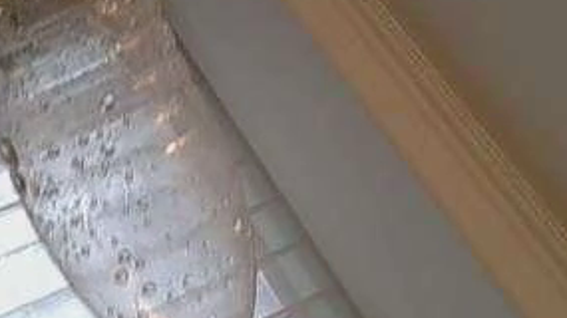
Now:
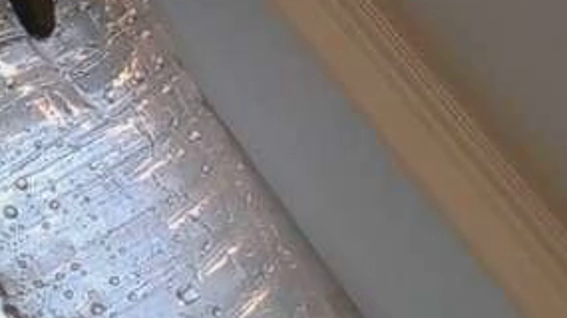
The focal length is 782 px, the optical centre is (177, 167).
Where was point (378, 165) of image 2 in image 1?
[411, 202]
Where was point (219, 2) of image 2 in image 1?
[256, 33]
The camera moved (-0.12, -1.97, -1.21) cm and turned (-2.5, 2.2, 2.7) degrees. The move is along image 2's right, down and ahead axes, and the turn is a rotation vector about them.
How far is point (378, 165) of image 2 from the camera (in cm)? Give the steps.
In image 1: (411, 202)
Lens distortion: small
Without the rotation = (411, 202) rotated by (2.5, -2.2, -2.7) degrees = (379, 157)
Shift in y = 157 - 165 = -8 px, too small to triangulate
Depth ~ 209.9 cm
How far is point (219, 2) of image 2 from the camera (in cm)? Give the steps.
In image 1: (256, 33)
Lens distortion: small
Without the rotation = (256, 33) rotated by (2.5, -2.2, -2.7) degrees = (219, -5)
Shift in y = -5 - 2 = -7 px, too small to triangulate
Depth ~ 244.6 cm
